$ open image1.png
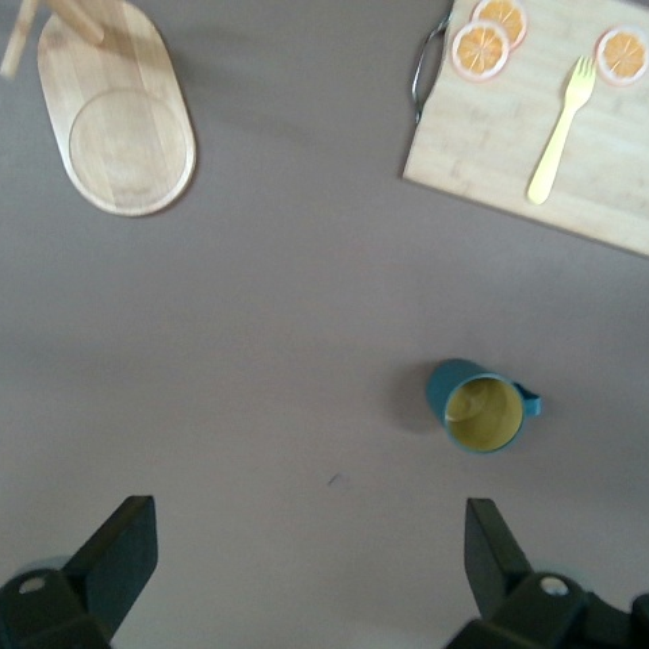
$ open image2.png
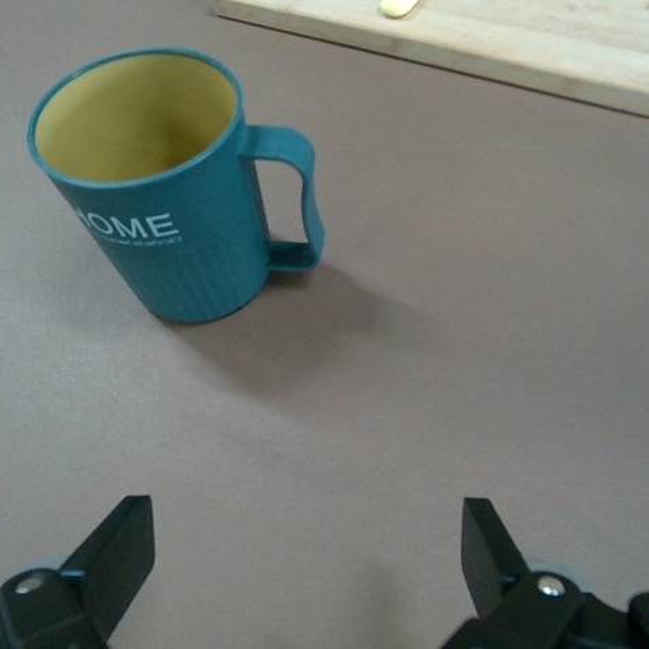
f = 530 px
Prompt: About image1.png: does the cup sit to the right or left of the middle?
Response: right

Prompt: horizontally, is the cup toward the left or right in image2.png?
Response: left

